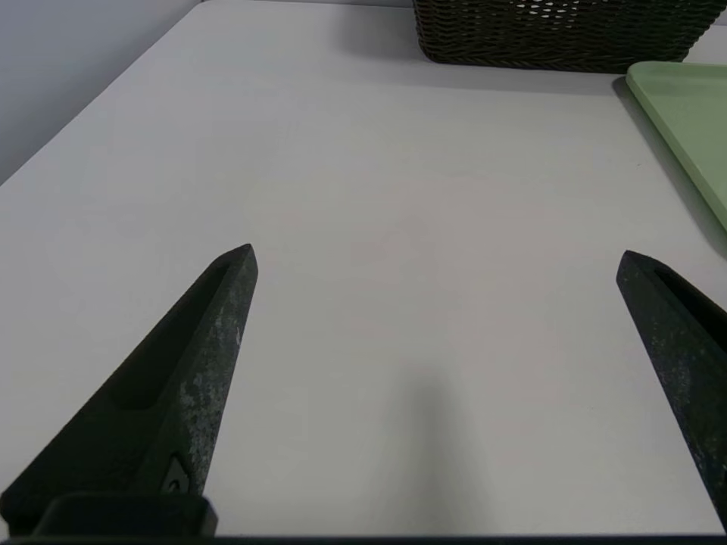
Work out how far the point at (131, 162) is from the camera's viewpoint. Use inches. 12.7
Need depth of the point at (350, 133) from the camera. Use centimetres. 34.7
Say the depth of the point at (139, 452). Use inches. 2.7
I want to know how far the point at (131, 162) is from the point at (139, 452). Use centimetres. 29.4
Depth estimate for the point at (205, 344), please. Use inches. 3.6
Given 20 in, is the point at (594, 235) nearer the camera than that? Yes
